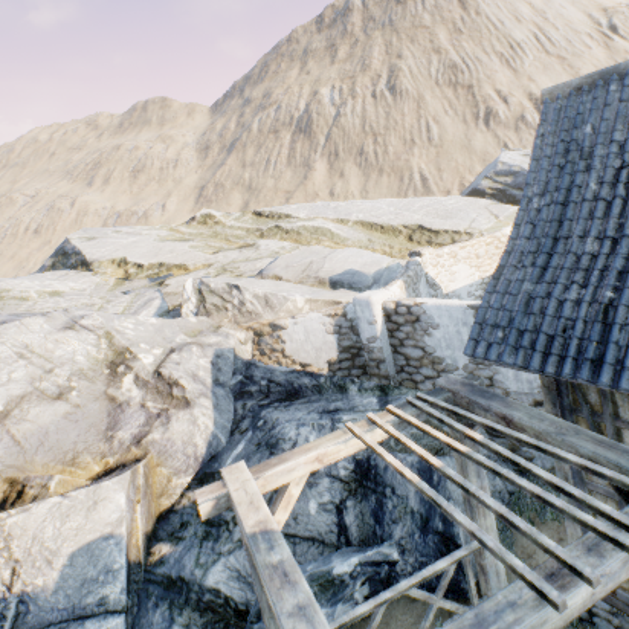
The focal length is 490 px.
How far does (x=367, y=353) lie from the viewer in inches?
463

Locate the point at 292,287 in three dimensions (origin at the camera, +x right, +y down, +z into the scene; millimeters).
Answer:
(-607, -838, 14149)

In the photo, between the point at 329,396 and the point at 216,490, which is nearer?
the point at 216,490

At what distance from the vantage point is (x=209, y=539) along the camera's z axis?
7865 mm

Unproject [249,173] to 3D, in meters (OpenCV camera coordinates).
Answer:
(-9.17, -20.41, 68.48)

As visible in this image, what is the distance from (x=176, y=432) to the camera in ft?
31.1

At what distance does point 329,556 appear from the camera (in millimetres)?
7579

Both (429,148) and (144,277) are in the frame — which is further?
(429,148)

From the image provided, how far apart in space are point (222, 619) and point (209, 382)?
4330 mm

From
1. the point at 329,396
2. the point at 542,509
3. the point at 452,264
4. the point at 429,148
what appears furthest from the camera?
the point at 429,148

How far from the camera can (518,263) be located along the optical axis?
5793 millimetres

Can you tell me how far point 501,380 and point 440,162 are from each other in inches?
1892

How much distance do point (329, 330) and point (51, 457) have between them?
6080 millimetres

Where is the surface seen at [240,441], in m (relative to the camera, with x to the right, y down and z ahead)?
(-1.30, 2.23, 9.26)

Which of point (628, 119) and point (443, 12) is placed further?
point (443, 12)

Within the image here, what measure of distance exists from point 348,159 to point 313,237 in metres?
42.0

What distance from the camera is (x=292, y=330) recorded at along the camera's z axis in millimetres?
12399

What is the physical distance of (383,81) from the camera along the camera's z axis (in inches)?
2566

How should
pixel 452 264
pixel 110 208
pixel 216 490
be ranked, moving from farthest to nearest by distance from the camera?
pixel 110 208
pixel 452 264
pixel 216 490

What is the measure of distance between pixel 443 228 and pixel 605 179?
16.6m

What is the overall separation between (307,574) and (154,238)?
16376 millimetres

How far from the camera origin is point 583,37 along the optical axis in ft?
194

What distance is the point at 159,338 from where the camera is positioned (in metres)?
11.2
